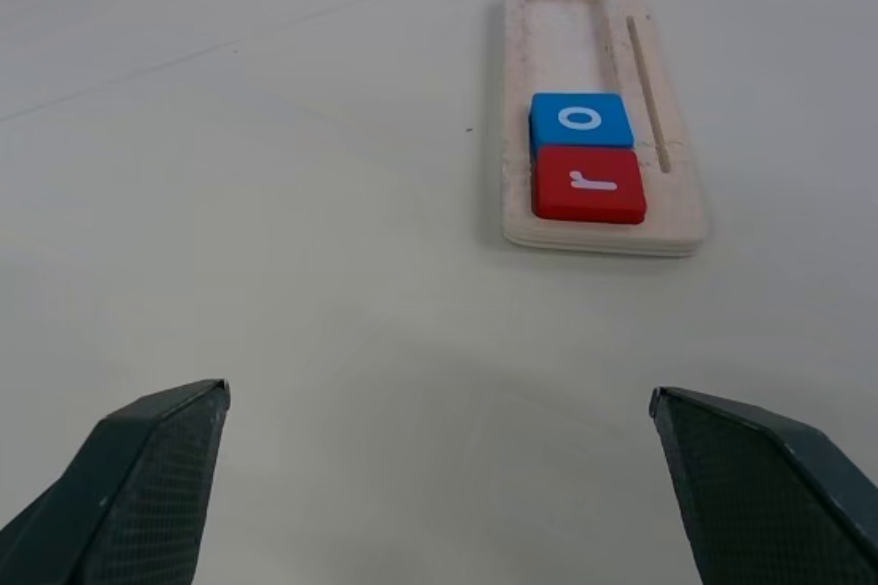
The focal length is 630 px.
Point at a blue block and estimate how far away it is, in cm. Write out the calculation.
Location: (562, 118)
Opposite edges: (531, 125), (626, 116)
Span in pixels = √((626 − 531)² + (125 − 116)²) = 95 px
Real span ≈ 3.3 cm
Depth = focal length × real span / span in pixels = 630 × 3.3 / 95 = 21.9 cm
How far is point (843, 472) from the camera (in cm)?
6.7
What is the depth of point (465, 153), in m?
0.23
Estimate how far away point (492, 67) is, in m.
0.26
